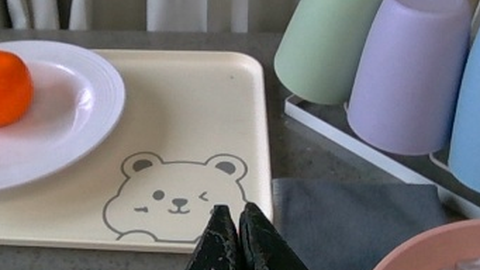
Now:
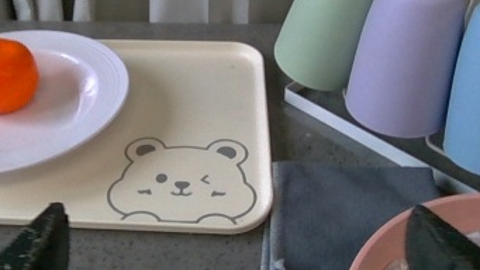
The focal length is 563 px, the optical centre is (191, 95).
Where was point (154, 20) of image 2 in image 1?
[151, 28]
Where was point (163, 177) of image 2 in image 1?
[161, 194]
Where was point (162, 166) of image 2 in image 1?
[159, 182]
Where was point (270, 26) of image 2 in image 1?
[271, 34]
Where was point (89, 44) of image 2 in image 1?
[84, 54]
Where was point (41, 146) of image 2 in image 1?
[35, 162]
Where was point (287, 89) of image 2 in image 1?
[288, 101]
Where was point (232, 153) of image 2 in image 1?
[232, 169]
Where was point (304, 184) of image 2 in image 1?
[305, 202]
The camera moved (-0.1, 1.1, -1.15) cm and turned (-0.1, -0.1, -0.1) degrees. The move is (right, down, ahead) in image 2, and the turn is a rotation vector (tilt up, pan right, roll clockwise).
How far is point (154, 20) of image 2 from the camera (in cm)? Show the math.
Same point in image 1: (151, 28)
Lens distortion: small
Corrected for the turn = (151, 28) rotated by (0.1, 0.1, 0.1) degrees = (152, 27)
Shift in y = 27 - 20 = 7 px, too small to triangulate
Depth by eye: about 69.4 cm
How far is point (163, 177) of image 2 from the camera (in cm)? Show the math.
Same point in image 1: (161, 194)
Lens distortion: small
Corrected for the turn = (161, 194) rotated by (0.1, 0.1, 0.1) degrees = (162, 193)
Shift in y = 193 - 177 = 16 px
Pixels from centre = 193 - 95 = 98 px
Depth = (focal length * move down - pixels from centre * move ahead) / shift = (563 * 1.1 - 98 * (-1.15)) / 16 = (619.3 - (-112.7)) / 16 = 732 / 16 = 45.8 cm
